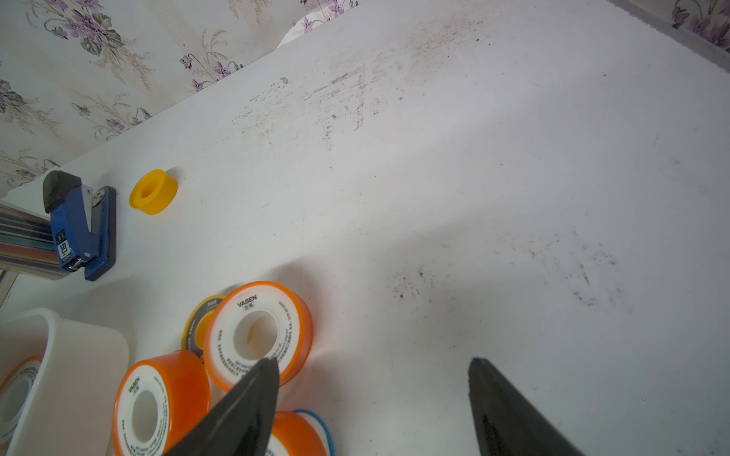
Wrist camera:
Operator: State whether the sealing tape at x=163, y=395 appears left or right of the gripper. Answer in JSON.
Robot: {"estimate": "left"}
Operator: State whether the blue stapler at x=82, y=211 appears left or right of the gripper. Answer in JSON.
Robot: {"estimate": "left"}
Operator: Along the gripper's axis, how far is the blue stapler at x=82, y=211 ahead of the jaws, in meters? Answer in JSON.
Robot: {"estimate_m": 0.24}
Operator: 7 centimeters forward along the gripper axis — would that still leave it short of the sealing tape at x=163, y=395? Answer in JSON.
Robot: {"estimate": false}
